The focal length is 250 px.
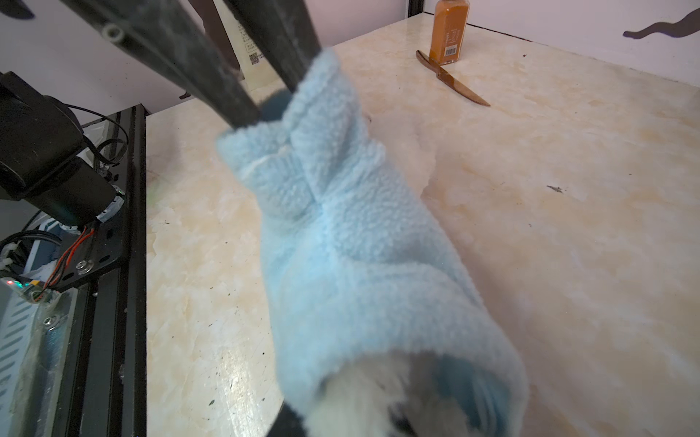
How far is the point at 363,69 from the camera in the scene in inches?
19.16

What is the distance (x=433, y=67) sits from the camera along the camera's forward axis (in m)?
0.45

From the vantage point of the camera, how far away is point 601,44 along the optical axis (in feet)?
1.36

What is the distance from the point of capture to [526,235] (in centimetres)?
23.0

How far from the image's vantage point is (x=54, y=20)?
40.8cm

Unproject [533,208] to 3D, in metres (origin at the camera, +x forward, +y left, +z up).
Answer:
(0.246, -0.195, -0.001)

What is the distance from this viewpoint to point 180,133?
16.83 inches

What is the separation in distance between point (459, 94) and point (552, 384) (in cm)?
36.0

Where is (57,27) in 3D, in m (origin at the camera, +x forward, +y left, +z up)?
(0.414, 0.478, 0.285)

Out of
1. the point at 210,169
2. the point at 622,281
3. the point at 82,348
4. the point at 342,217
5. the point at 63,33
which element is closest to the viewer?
the point at 342,217

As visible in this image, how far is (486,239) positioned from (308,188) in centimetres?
22.7

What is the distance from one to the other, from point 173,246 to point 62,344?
0.11 meters

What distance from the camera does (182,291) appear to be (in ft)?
0.79

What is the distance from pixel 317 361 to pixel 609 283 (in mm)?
266

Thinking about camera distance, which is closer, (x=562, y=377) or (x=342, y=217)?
(x=342, y=217)

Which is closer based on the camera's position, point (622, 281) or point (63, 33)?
point (622, 281)

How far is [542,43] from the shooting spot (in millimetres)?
485

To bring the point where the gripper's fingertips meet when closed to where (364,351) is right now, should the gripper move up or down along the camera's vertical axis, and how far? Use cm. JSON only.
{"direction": "up", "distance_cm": 2.5}

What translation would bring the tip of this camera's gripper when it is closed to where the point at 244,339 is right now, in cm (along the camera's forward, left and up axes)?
(11.2, 7.9, -5.4)

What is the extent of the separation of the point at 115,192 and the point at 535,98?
58.6 cm

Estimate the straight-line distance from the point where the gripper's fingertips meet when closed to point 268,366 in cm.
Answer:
13.0

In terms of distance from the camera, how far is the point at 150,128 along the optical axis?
45.4cm

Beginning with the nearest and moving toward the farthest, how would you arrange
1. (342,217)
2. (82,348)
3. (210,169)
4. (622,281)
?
1. (342,217)
2. (622,281)
3. (82,348)
4. (210,169)

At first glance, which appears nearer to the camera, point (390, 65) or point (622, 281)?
point (622, 281)

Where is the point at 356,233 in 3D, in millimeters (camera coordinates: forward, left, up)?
(61, -4, -6)

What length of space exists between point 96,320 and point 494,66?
63.2cm

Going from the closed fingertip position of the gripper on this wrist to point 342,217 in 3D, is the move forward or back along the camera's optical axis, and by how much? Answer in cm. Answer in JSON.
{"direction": "back", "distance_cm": 3.2}
